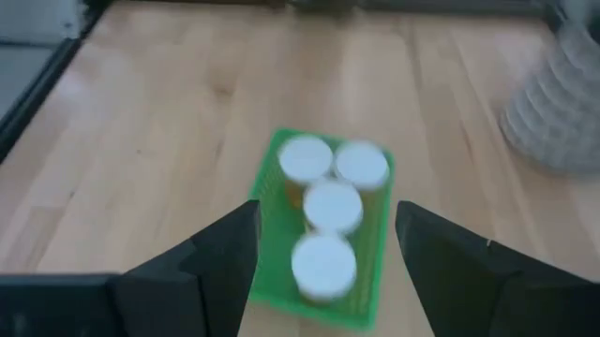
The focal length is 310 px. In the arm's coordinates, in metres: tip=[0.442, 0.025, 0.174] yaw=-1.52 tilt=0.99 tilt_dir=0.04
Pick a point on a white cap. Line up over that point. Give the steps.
White cap: at (323, 258)
Where the gripper would land: (310, 297)
Error right in the image ≈ 0.009 m
Error up in the image ≈ 0.025 m
Image right, in the arm's axes = (cos(yaw), sin(yaw)) = (cos(-1.52), sin(-1.52)) = (0.051, -0.999)
Image up, in the arm's axes = (-sin(yaw), cos(yaw)) = (0.999, 0.051)
Move = error right × image right + error up × image up = 0.009 × (0.051, -0.999) + 0.025 × (0.999, 0.051) = (0.025, -0.008) m
New position = tip + move = (0.442, 0.025) + (0.025, -0.008) = (0.467, 0.017) m
Distance to move = √(0.025² + (-0.008)²) = 0.026 m
Lined up already (within 0.02 m)? 0.026 ≥ 0.02, so no
